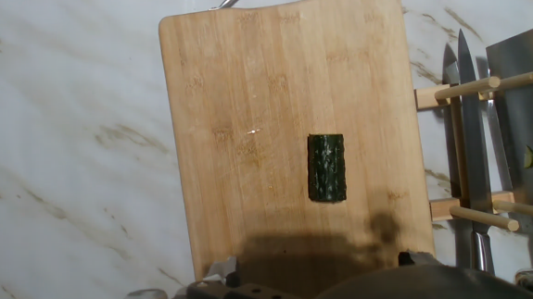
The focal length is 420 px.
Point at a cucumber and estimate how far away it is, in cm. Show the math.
Position in the image: (325, 144)
Edge pixels: (327, 134), (327, 201)
Size in the image = 201 - 134 = 67 px
True size: about 6.0 cm
Distance = focal length * true size / size in the image = 420 * 6.0 / 67 = 37.6 cm
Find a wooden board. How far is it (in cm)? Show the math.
Position in the image: (286, 71)
Edge pixels: (180, 165), (418, 132)
Size in the image = sqrt((418 - 180)^2 + (165 - 132)^2) = 240 px
True size: about 23.3 cm
Distance = focal length * true size / size in the image = 420 * 23.3 / 240 = 40.8 cm
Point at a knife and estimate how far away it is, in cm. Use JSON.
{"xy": [475, 155], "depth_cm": 39.2}
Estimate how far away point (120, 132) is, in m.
0.429
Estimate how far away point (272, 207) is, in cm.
41.1
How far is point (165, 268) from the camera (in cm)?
43.1
